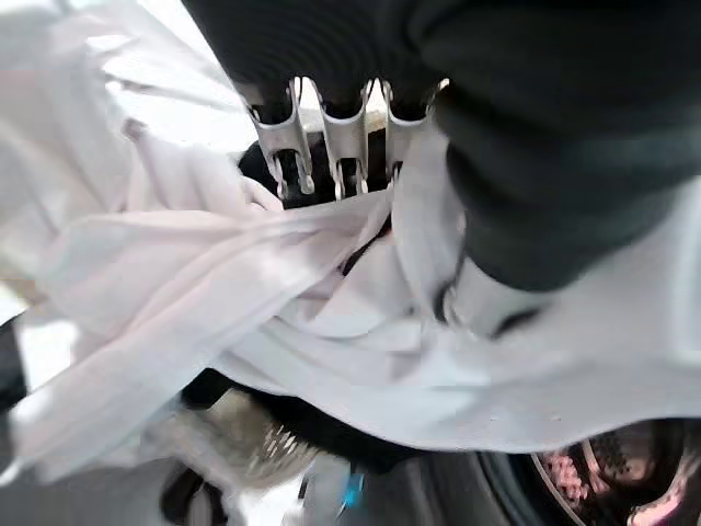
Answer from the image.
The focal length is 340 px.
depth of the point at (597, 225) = 7.6cm
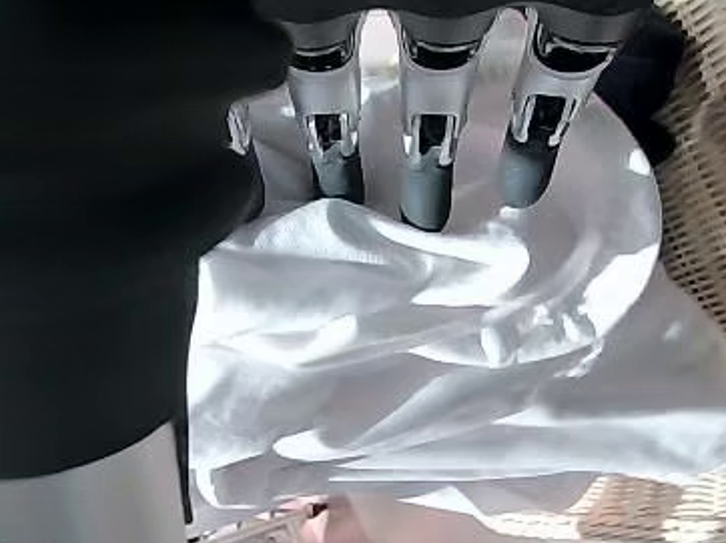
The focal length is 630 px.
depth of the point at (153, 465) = 10.9cm
